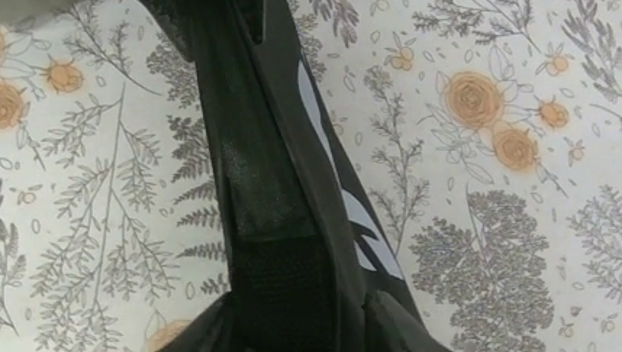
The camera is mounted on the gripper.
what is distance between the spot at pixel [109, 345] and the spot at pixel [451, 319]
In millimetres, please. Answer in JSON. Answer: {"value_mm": 191}
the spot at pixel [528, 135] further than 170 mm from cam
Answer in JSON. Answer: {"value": true}
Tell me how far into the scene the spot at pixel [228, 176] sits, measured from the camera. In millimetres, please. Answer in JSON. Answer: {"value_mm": 149}
